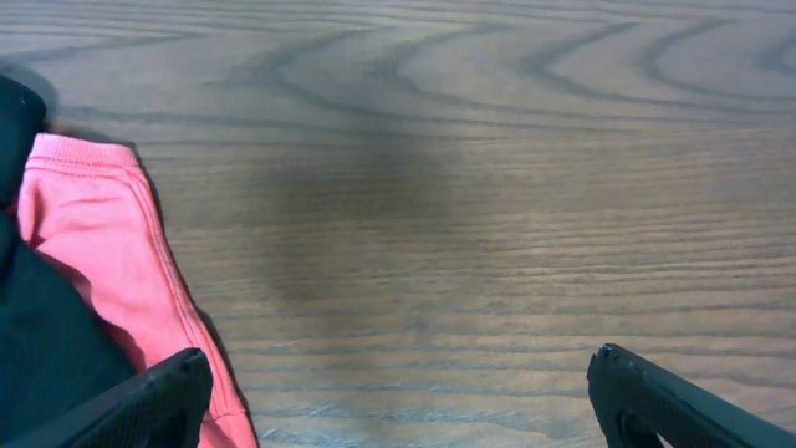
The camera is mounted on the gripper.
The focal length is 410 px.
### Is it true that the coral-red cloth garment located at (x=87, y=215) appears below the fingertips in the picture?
No

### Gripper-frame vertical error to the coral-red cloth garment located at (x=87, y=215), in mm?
down: 25

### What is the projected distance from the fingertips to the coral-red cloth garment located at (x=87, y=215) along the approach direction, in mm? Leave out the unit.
140

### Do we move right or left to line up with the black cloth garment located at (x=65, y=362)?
left

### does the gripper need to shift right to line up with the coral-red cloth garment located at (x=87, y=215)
No

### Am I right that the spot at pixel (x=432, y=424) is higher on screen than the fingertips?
No

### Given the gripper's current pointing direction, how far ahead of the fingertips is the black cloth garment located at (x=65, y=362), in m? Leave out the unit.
0.080

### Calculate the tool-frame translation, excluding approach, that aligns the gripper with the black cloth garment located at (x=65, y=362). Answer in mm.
left: 170, then down: 80

